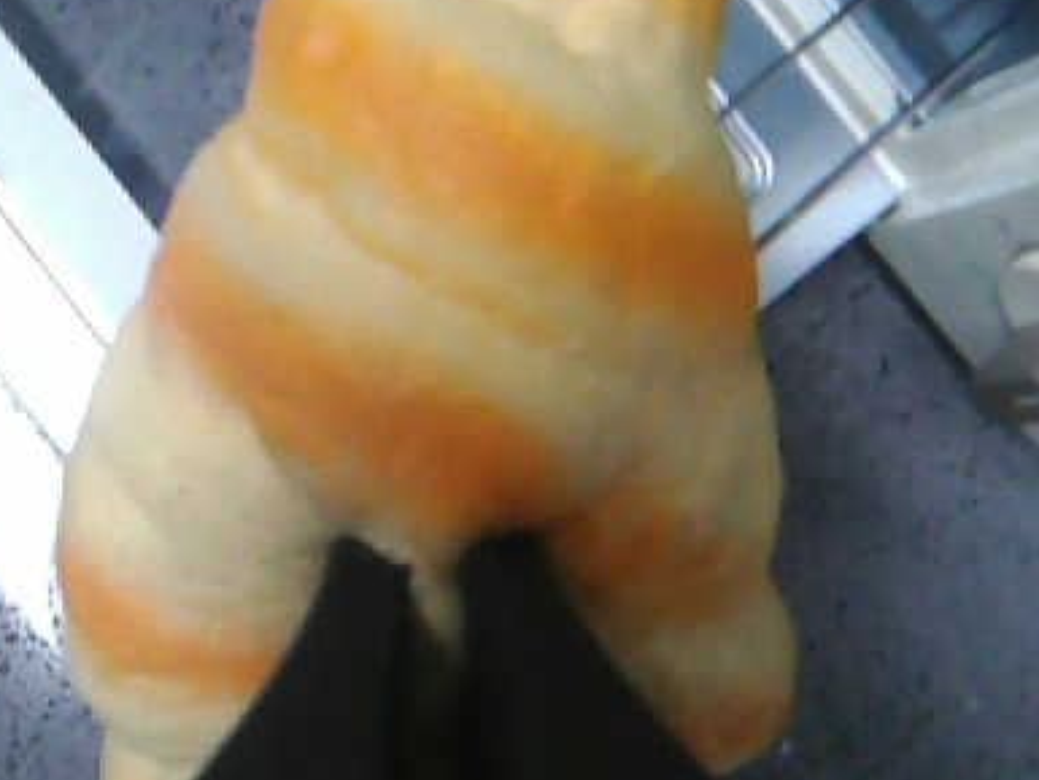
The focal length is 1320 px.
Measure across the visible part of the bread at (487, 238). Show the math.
True span ≈ 5.3 cm
Opposite edges: (151, 273), (742, 213)
Apparent span = sqrt((742 - 151)^2 + (273 - 213)^2) = 594 px
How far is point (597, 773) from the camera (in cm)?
7.7
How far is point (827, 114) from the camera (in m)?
0.27
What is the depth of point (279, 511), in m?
0.11
